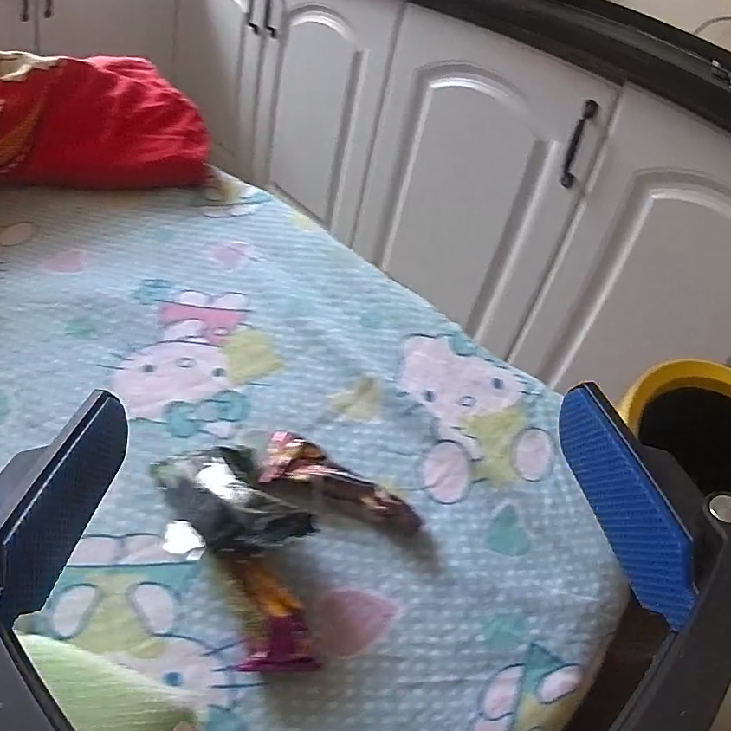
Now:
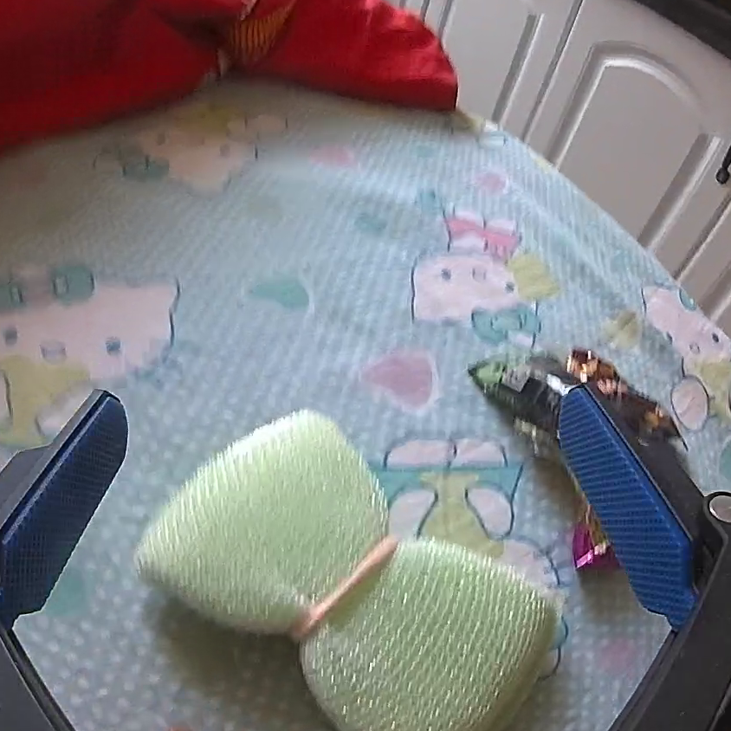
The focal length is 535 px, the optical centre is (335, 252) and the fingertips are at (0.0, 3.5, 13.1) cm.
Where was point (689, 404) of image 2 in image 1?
[445, 473]
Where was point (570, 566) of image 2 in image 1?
[246, 667]
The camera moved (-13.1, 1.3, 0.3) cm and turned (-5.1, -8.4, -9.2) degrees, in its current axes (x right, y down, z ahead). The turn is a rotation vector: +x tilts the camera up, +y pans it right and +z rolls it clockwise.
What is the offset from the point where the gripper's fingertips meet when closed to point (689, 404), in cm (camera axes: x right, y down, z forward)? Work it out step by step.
In image 1: (445, 473)
Lens distortion: too large to triangulate
Depth by eye ≈ 25.6 cm
Right of the camera ≈ 20.9 cm
Down from the camera ≈ 9.0 cm
Offset = (right, down, depth) − fingertips = (20.9, 9.0, 25.6) − (0.0, 3.5, 13.1) = (20.9, 5.5, 12.5) cm
If I closed now, would that point be between the fingertips? no
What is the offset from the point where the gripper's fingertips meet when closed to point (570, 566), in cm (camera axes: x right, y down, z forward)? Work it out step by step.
In image 1: (246, 667)
Lens distortion: too large to triangulate
Depth by eye ≈ 17.7 cm
Right of the camera ≈ 9.7 cm
Down from the camera ≈ 13.0 cm
Offset = (right, down, depth) − fingertips = (9.7, 13.0, 17.7) − (0.0, 3.5, 13.1) = (9.7, 9.5, 4.6) cm
If I closed now, would that point be between the fingertips? no
